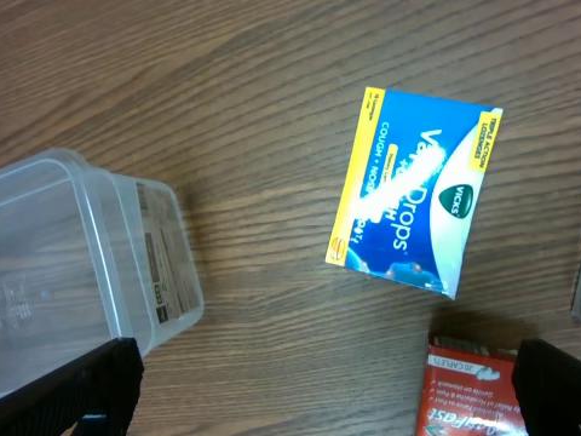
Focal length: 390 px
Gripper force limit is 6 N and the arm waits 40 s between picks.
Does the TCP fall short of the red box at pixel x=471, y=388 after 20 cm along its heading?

nope

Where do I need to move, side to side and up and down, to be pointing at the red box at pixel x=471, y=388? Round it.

right: 8 cm, then down: 11 cm

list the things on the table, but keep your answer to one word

Containers

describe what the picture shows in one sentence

A blue and yellow Vicks VapoDrops packet, a clear plastic container and a red caplet box sit on a wood-grain surface, with dark gripper fingers at the lower corners.

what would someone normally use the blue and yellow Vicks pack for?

soothing coughs and sore throats

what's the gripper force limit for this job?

6 N

